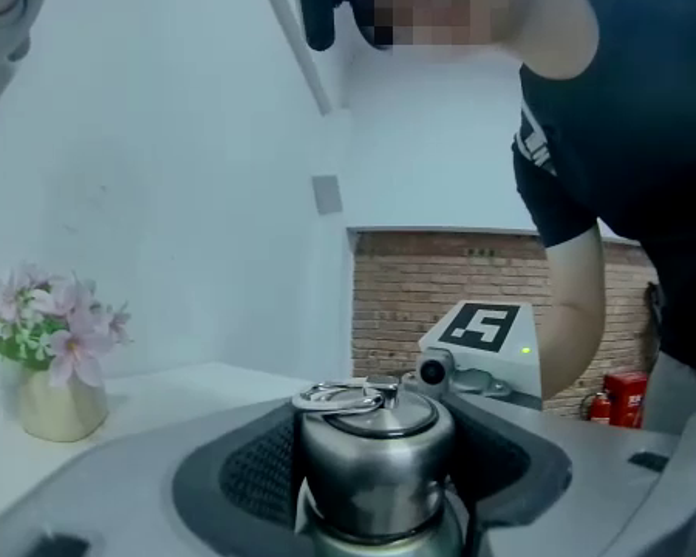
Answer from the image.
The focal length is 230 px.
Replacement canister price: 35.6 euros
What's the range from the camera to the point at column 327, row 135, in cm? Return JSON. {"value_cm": 140}
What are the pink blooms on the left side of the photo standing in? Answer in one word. Vase
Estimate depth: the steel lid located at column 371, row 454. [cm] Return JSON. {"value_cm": 6}
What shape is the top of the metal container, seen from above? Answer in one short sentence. The top of the metal container is round.
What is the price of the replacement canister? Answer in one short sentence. The replacement canister costs 35.6 euros.
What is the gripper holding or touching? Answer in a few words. A shiny metal container
